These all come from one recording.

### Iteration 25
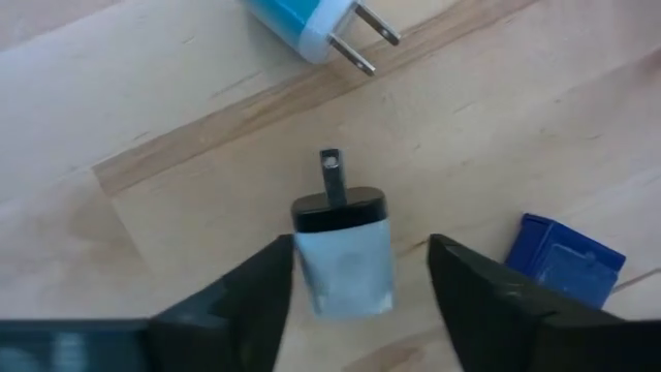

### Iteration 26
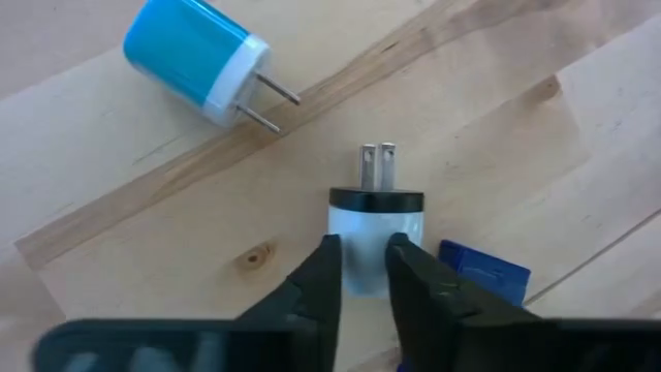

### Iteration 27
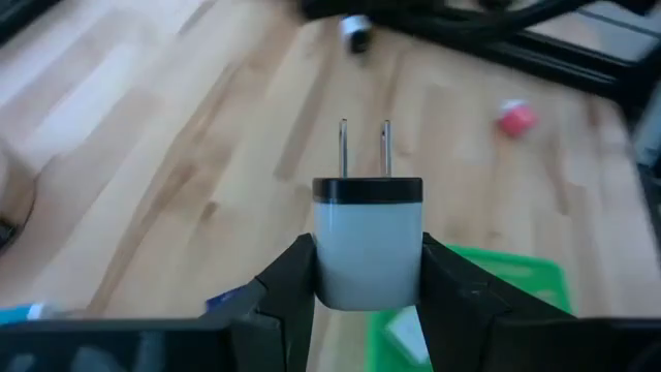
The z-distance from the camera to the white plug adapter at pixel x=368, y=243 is 3.3 in.
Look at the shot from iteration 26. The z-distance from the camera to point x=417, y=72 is 5.3 in.
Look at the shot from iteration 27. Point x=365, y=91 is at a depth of 15.6 in.
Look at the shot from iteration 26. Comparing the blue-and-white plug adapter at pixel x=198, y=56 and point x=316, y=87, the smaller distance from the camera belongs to the blue-and-white plug adapter at pixel x=198, y=56.
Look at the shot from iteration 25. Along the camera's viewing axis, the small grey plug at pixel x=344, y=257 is 3.7 in out.
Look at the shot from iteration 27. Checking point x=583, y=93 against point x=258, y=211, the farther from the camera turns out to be point x=583, y=93.
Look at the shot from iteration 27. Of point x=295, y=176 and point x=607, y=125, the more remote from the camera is point x=607, y=125.
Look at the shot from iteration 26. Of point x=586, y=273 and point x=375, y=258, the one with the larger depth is point x=586, y=273.
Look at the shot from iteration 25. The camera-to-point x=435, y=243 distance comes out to 4.0 in.
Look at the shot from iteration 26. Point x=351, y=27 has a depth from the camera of 5.1 in.
